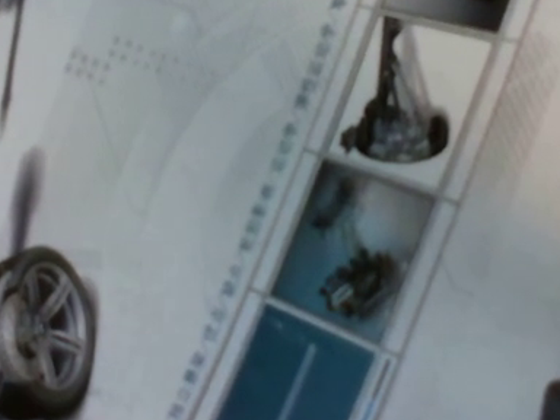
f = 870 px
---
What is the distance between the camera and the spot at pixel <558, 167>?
14.4 cm

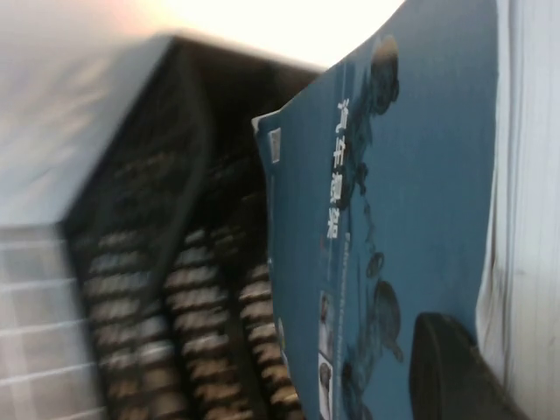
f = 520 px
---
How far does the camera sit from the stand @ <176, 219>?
34.7 cm

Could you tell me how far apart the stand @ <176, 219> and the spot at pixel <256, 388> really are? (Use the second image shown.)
19.1 cm

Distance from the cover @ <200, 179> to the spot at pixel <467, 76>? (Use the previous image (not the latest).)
5.4 cm

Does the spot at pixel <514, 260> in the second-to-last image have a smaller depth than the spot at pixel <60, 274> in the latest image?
Yes

